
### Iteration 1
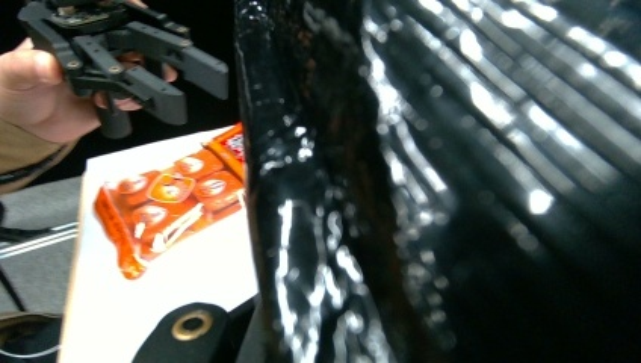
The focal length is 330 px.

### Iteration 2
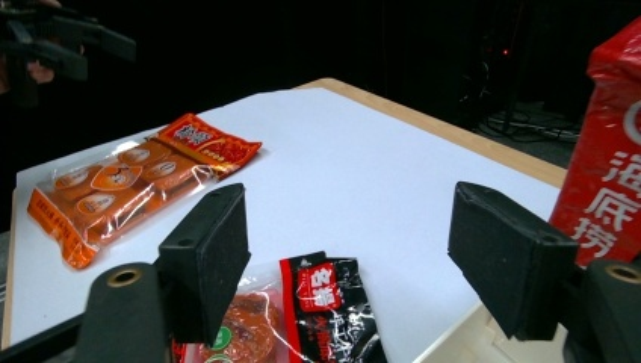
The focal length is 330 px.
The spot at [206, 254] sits 6.9 centimeters from the camera.
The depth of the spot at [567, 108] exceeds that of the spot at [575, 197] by 161.0 centimeters.
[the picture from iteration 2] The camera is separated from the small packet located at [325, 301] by 26.4 centimeters.
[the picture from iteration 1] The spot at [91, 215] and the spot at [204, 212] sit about 16.1 centimeters from each other.
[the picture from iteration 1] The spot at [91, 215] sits 43.4 centimeters from the camera.
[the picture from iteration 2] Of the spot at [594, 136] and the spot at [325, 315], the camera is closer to the spot at [594, 136].
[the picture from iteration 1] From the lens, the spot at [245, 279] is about 35.5 centimeters away.
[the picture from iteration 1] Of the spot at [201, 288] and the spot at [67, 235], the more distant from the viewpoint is the spot at [67, 235].
